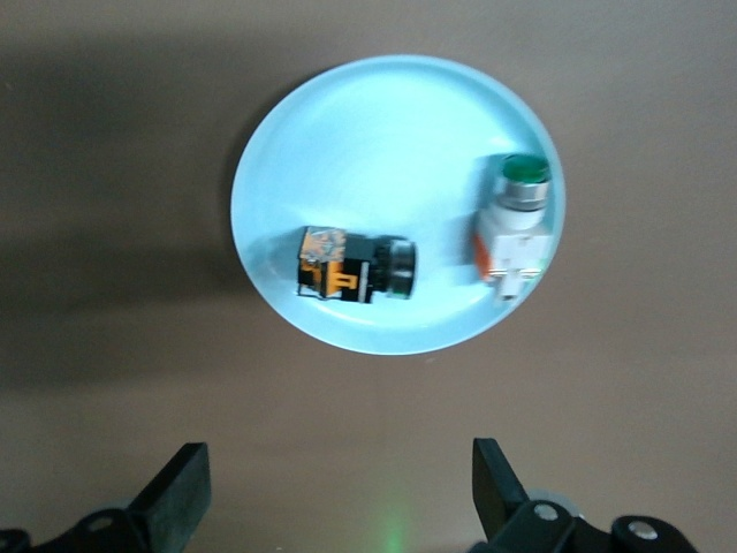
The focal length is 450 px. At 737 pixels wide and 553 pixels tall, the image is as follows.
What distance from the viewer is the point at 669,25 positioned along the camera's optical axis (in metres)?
0.212

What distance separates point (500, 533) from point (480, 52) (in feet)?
0.685

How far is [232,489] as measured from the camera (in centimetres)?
42.8

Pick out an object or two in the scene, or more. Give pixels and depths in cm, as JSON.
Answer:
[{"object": "white-and-green component", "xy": [514, 228], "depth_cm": 23.7}, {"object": "blue plate", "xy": [346, 128], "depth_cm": 23.6}, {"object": "orange switch", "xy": [354, 266], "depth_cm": 24.5}]

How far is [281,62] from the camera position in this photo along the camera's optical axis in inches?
8.61

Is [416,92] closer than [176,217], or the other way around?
[416,92]

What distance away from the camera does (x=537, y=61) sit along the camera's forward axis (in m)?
0.220

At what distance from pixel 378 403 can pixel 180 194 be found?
0.216 meters

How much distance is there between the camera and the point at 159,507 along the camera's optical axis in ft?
0.378

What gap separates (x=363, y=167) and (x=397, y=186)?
0.89 inches

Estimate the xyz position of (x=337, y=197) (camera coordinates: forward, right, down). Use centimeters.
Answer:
(25.8, -2.0, -4.8)

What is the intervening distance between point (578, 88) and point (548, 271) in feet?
0.370

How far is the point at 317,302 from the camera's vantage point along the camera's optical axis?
0.297 meters

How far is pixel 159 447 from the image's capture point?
390mm

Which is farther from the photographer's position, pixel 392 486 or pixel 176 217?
pixel 392 486

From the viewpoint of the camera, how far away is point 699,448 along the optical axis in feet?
1.312

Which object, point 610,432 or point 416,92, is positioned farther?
point 610,432

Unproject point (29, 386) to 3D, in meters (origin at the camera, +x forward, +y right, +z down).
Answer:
(0.345, -0.267, 0.082)
